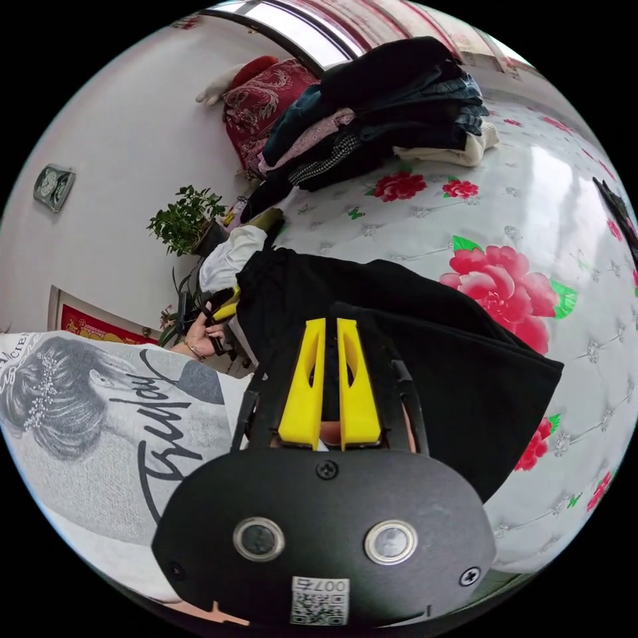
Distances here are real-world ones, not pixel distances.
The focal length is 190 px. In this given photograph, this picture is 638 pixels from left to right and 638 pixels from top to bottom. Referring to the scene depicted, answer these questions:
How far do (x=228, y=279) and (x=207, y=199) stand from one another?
57.7 cm

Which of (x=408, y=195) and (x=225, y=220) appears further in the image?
(x=225, y=220)

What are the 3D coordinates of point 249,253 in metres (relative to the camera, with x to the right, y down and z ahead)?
(-0.211, -0.220, 0.525)

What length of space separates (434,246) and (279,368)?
1.102 feet

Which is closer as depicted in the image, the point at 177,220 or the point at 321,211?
the point at 321,211

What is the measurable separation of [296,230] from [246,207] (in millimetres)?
547

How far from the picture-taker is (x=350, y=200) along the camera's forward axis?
45.4cm

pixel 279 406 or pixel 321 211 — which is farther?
pixel 321 211

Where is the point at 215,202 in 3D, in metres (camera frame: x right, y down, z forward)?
(-0.502, -0.600, 0.713)

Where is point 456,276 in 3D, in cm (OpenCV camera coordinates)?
(21.6, -7.6, 23.9)

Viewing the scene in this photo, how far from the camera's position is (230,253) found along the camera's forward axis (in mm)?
521

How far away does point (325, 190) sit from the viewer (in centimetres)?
54.5

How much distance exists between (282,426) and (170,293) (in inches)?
57.09

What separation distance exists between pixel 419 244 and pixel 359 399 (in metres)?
0.332

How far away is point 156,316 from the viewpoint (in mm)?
1024

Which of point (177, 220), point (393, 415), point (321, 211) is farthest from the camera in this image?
point (177, 220)

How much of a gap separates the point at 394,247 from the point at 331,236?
0.176 meters

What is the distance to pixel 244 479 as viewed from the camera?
40 mm

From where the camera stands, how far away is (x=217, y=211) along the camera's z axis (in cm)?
73.4

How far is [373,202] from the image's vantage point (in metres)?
0.400

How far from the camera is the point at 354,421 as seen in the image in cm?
6.2

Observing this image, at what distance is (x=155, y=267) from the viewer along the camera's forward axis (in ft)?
2.991

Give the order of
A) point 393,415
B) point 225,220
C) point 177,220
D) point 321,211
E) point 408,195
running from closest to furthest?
point 393,415
point 408,195
point 321,211
point 177,220
point 225,220
